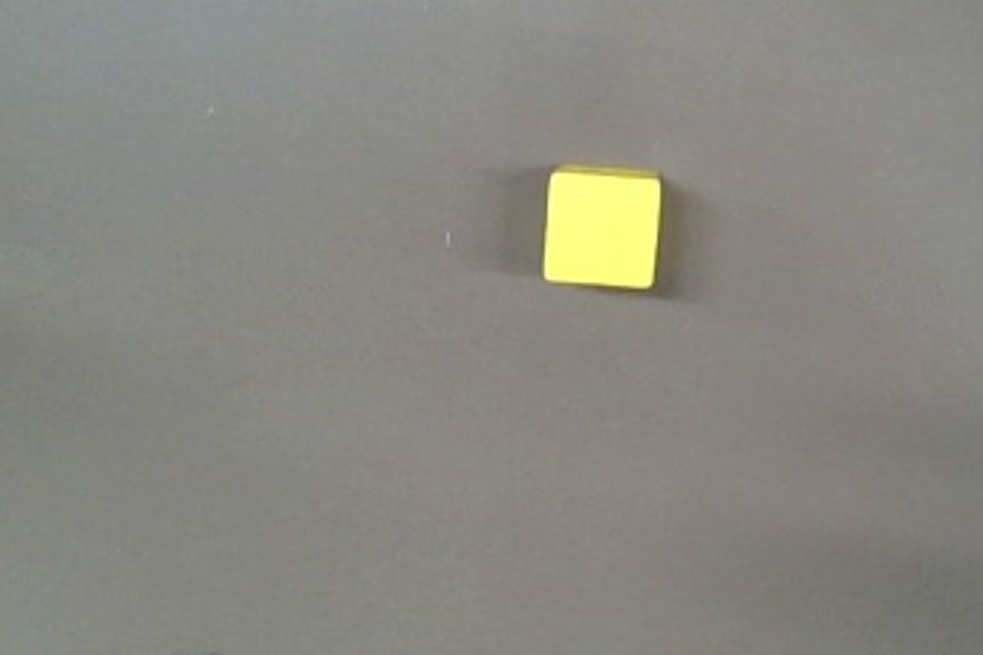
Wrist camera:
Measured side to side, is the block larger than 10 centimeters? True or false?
false
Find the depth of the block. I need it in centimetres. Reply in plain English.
By my estimate, the block is 49.6 centimeters from the camera.
